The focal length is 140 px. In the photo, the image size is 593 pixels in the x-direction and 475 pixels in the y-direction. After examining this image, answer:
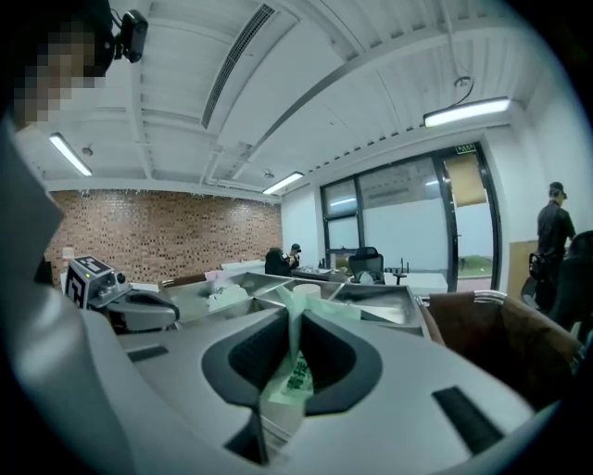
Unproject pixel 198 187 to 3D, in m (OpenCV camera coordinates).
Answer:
(-2.198, -1.111, 2.683)

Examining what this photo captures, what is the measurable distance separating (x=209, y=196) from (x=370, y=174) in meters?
3.651

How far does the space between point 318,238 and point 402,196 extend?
1.967 m

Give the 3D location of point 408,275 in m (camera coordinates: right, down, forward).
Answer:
(1.750, 0.593, 1.820)

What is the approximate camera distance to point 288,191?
382.1 cm

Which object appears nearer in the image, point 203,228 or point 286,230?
point 203,228

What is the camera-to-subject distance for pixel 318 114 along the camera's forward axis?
1.566 m

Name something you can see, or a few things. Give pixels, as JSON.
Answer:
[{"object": "pale green packet", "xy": [295, 370]}]

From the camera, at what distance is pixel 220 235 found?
3.117 m

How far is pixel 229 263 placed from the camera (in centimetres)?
322.1

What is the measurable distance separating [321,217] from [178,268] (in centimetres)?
350.5

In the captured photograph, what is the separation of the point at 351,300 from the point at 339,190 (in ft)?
10.077

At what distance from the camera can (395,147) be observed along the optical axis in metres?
1.885

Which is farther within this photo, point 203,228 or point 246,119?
point 203,228

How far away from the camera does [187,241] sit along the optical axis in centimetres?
265.2

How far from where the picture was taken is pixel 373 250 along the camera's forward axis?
1876mm

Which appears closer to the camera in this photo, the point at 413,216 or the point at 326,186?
the point at 413,216

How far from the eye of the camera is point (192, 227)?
8.924 feet
